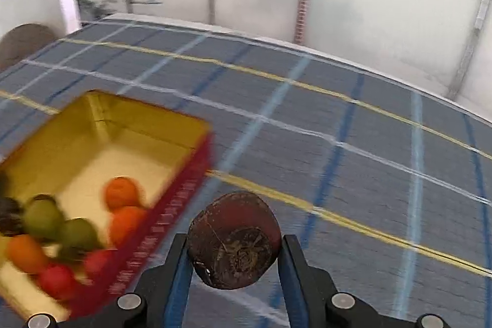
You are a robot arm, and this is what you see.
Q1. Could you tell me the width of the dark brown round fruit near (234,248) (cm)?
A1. 3.5 centimeters

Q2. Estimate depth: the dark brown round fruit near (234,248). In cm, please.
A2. 10.2 centimeters

